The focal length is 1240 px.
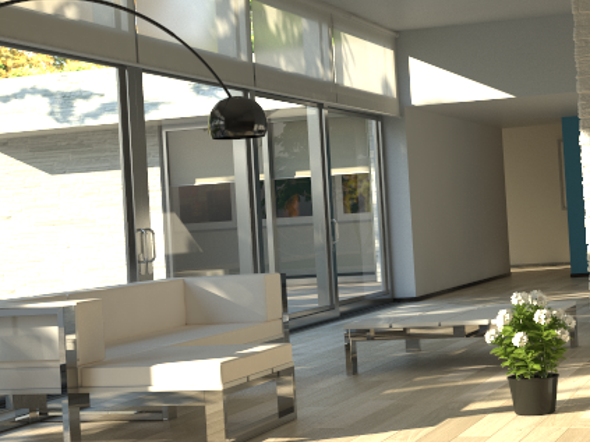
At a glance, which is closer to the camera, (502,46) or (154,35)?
(154,35)

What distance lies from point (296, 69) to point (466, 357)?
157 inches

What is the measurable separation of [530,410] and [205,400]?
146 cm

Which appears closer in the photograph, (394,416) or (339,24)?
(394,416)

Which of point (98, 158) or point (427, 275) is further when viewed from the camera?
point (427, 275)

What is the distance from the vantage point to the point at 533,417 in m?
5.52

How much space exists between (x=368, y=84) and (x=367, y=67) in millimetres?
175

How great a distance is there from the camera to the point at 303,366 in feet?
27.2

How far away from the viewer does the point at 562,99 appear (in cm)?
1395

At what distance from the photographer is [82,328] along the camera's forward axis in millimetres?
5655

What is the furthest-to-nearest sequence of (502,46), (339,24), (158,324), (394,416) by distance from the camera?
(502,46)
(339,24)
(158,324)
(394,416)

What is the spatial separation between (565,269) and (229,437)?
14.2 m

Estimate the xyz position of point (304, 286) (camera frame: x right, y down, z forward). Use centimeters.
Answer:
(10, 60, 1147)

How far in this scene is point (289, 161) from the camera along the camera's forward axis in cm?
1130

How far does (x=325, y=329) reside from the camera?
10994 mm

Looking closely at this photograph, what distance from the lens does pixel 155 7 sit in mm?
8852

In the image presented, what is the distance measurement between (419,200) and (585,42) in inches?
344

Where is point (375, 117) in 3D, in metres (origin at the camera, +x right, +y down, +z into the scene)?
(0.91, -1.16, 13.84)

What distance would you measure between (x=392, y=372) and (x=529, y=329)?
6.86ft

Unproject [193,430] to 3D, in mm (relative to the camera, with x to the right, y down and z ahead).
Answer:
(-470, 982, 5948)

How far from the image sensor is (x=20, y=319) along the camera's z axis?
5.70m

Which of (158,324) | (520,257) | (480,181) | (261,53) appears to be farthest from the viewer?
(520,257)

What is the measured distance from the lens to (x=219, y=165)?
979cm
